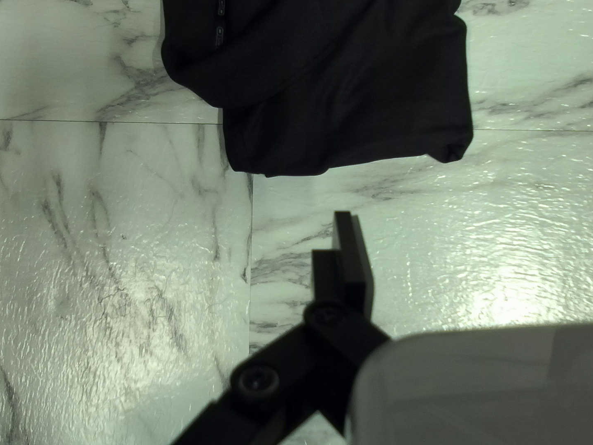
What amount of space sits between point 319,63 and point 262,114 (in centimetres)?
6.1

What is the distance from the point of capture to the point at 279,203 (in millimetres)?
376

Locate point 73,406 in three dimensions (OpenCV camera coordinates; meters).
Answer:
(-0.194, 0.160, 0.382)

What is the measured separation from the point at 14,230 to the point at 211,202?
0.566 ft

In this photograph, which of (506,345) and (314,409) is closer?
(506,345)

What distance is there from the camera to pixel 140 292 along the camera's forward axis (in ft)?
1.246

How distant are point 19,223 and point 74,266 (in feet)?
0.197

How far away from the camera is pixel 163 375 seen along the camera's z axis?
379 millimetres

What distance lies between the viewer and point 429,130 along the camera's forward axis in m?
0.358

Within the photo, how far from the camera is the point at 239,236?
14.84 inches

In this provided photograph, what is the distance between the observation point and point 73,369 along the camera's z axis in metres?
0.381

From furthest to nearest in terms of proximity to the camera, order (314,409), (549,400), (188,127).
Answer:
(188,127), (314,409), (549,400)

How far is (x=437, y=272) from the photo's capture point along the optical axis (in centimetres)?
37.3

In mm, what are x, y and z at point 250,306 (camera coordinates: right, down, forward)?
(-39, 72, 377)

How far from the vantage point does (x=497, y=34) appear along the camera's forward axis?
0.367m

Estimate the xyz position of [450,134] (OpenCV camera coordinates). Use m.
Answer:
(0.123, -0.070, 0.358)

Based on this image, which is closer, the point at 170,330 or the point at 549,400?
the point at 549,400

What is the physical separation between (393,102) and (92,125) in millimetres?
253

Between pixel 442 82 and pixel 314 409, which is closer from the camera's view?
pixel 314 409

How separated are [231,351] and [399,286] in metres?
0.153

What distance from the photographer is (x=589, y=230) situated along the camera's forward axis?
36.7 centimetres

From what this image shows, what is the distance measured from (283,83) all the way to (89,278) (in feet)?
0.763

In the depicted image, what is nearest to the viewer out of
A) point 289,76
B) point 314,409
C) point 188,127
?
point 314,409
